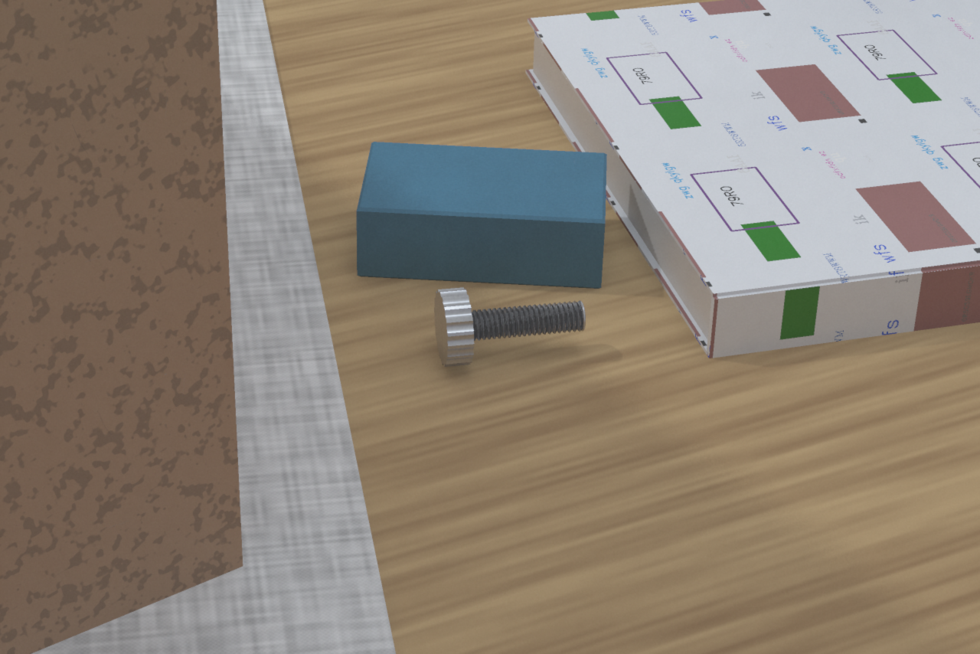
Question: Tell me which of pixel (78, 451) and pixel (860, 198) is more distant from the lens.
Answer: That would be pixel (860, 198).

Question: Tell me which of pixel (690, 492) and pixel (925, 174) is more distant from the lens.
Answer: That would be pixel (925, 174).

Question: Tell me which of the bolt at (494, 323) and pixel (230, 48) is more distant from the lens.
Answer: That would be pixel (230, 48).

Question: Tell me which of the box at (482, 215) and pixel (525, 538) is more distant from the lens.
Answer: That would be the box at (482, 215).

